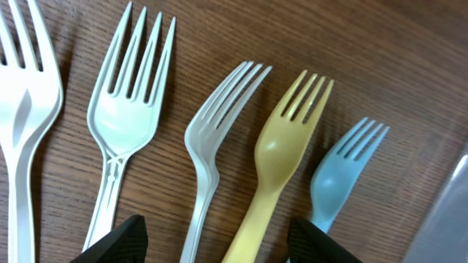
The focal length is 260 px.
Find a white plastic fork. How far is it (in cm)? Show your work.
Location: (123, 116)
Opposite edges: (87, 120), (150, 140)
Span in pixels = sqrt((150 - 87)**2 + (140 - 120)**2) = 66 px
Physical span ~ 2.6 cm
Depth = focal length * physical span / span in pixels = 260 * 2.6 / 66 = 10.2 cm
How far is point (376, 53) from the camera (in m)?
0.134
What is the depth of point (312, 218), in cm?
14.3
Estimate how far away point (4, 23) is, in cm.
9.9
